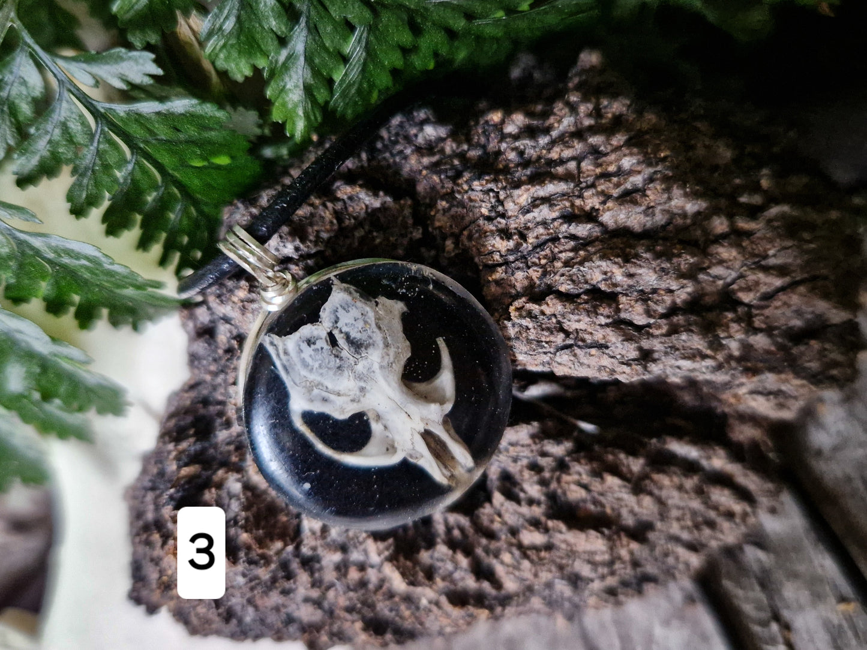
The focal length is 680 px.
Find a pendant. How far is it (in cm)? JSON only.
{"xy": [368, 387], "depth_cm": 7.2}
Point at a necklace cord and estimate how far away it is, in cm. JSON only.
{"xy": [297, 190], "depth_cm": 7.0}
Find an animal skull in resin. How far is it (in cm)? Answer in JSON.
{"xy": [371, 385], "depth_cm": 7.2}
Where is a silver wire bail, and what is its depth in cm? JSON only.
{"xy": [259, 267], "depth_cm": 7.0}
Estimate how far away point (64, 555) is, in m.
0.085
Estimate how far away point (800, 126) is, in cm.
6.9
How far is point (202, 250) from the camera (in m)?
0.076
